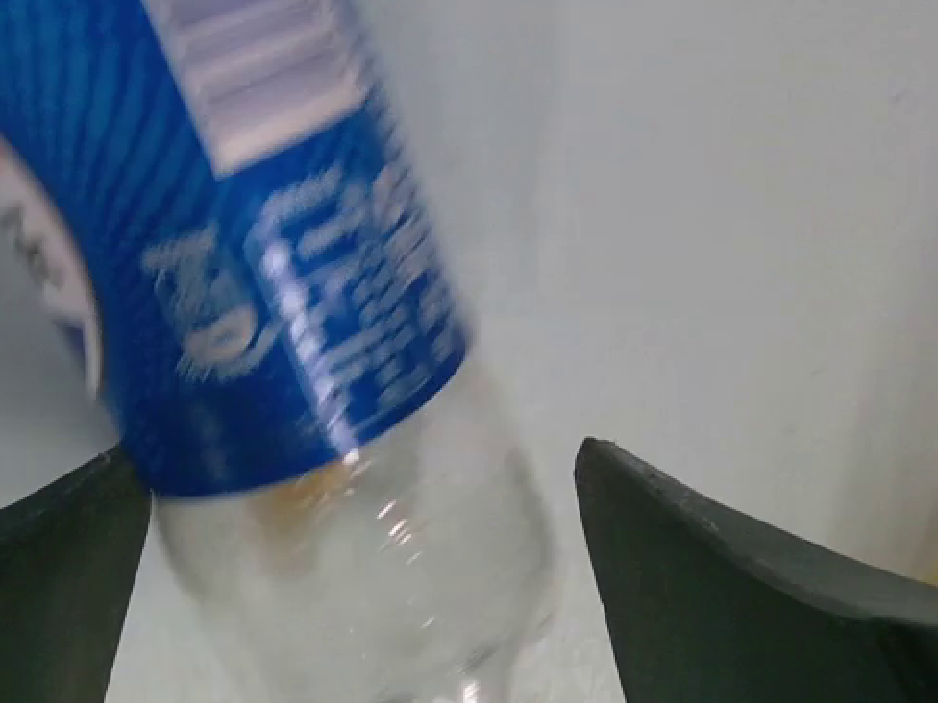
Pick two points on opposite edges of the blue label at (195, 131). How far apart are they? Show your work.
Actual size ≈ 5.1 cm
Endpoints: (5, 225), (363, 48)
Apparent size = sqrt((363 - 5)^2 + (225 - 48)^2) = 399 px
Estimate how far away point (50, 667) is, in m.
0.104
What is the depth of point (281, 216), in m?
0.090
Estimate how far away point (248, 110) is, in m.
0.085
